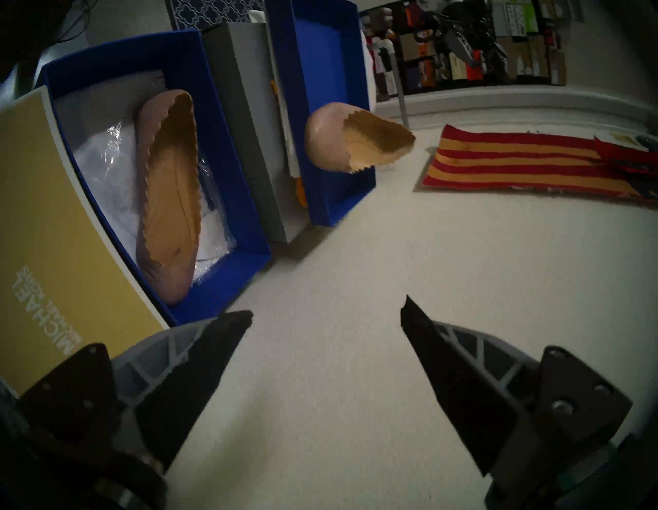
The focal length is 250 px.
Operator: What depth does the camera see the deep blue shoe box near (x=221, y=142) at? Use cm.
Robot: Its depth is about 28.7 cm.
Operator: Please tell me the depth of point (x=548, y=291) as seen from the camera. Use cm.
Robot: The camera is 26.7 cm from point (x=548, y=291).
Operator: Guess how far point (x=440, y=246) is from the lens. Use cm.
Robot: 39.0 cm.
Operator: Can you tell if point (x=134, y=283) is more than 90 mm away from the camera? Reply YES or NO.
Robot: YES.
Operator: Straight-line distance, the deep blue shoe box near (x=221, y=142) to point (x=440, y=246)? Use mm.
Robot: They're about 347 mm apart.
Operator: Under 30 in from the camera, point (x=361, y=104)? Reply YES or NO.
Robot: YES.
